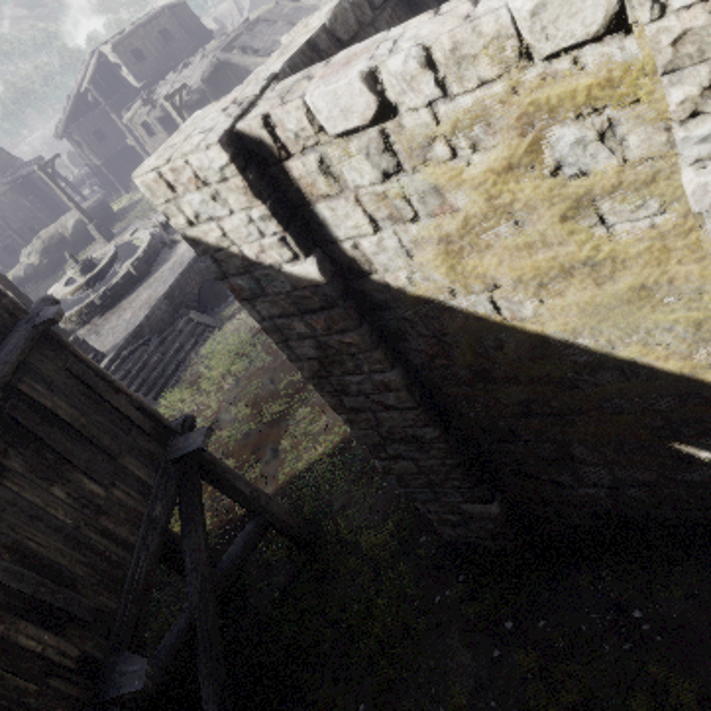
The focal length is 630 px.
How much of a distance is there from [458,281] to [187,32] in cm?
4690

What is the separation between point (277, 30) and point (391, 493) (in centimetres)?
3039

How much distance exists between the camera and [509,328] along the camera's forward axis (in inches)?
238

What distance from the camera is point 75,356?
30.1 feet

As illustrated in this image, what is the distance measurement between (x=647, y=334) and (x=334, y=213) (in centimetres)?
305

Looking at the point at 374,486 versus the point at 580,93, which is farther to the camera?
the point at 374,486

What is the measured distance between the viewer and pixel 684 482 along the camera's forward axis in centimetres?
695

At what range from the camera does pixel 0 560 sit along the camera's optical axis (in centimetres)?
702

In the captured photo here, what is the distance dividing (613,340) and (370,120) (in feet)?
9.72

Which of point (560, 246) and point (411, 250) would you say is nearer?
point (560, 246)

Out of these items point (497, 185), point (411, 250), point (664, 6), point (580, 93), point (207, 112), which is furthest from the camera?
point (207, 112)

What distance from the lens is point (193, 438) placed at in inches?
391

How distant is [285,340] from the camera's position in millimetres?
7237

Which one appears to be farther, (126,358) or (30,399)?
(126,358)

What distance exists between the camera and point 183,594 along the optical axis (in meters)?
13.8

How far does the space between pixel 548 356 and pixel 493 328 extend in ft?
2.01

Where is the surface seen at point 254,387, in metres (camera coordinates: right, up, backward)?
(-2.79, -0.83, -18.21)

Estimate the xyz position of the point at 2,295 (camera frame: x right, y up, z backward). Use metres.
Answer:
(-4.54, 0.82, -8.51)

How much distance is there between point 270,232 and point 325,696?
7.23 metres

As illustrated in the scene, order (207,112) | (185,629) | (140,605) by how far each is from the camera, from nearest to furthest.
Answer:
(207,112)
(140,605)
(185,629)

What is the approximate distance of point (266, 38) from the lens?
3356cm

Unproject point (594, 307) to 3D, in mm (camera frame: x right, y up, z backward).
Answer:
(2136, 443, -5429)

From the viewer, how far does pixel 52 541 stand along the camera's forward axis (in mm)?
7655
